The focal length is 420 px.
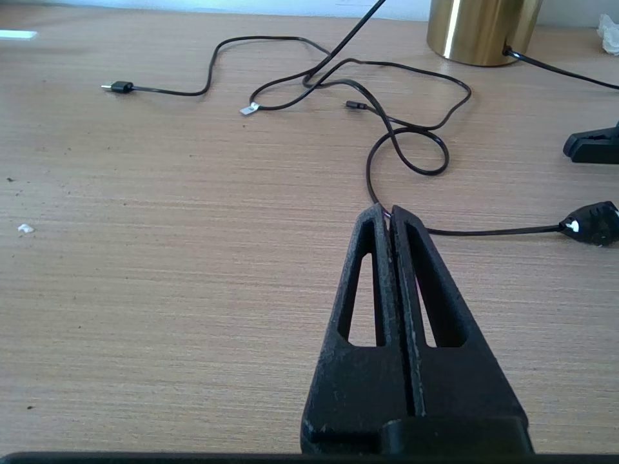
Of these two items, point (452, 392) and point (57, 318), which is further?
point (57, 318)

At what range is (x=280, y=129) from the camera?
391 mm

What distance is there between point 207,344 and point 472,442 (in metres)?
0.218

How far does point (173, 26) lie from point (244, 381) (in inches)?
18.52

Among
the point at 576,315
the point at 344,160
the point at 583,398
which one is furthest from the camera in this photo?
the point at 344,160

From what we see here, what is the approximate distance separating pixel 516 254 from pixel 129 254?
27.2 cm

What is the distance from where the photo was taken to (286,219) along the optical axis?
0.318m

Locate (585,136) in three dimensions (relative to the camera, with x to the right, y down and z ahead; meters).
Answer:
(0.236, -0.082, 0.336)

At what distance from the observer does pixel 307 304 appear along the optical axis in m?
0.270

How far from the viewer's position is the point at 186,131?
395 millimetres

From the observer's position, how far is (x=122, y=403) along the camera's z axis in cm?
23.7

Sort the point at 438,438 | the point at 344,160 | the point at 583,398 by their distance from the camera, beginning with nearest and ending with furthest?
the point at 438,438
the point at 583,398
the point at 344,160

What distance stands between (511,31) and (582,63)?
0.326ft

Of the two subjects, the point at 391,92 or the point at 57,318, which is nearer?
the point at 57,318

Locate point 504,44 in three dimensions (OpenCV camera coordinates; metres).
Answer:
(0.212, -0.206, 0.436)

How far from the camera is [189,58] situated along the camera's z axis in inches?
18.98

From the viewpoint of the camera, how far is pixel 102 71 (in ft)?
1.542

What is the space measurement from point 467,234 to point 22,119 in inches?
16.31

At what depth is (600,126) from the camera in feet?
1.229

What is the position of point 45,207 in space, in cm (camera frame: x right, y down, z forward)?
(-20.1, -1.9, 34.0)

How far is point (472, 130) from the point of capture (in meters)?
0.377

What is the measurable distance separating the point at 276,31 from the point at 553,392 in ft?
1.582

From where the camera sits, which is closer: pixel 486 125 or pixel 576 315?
pixel 576 315
